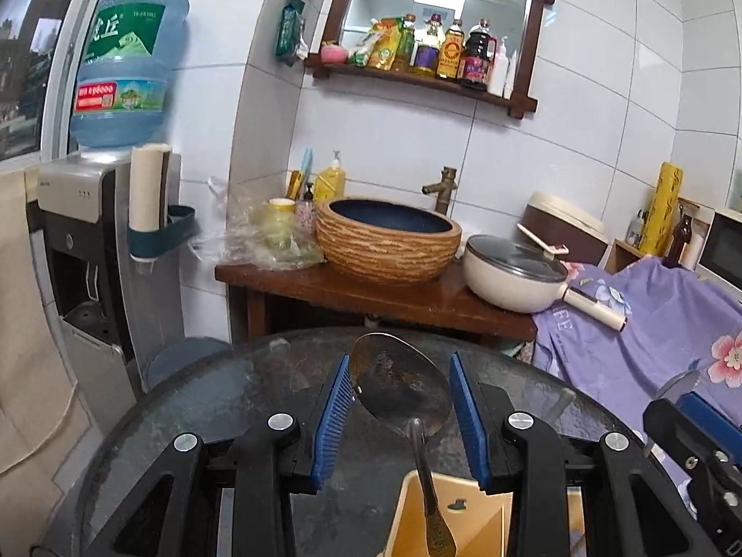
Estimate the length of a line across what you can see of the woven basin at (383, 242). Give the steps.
Real size: about 34.6 cm
Opposite edges: (316, 226), (453, 258)
Apparent size = sqrt((453 - 316)^2 + (258 - 226)^2) = 141 px
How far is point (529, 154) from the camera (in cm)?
103.0
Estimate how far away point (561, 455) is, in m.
0.06
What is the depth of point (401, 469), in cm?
33.6
